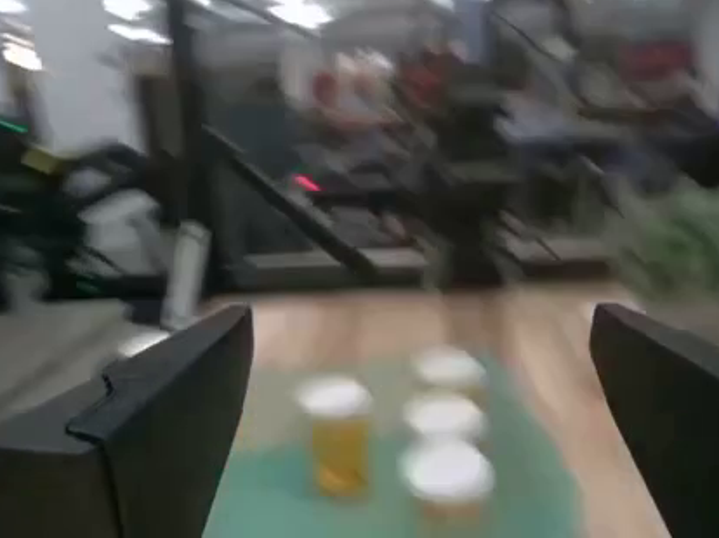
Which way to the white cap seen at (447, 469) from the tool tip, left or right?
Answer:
Right
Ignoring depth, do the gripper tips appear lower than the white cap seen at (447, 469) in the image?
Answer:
No
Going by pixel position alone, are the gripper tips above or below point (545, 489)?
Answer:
Above
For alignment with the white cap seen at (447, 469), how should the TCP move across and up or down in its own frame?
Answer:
28 millimeters to the right, 162 millimeters down
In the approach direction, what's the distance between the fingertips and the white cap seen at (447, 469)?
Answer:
Approx. 132 millimeters
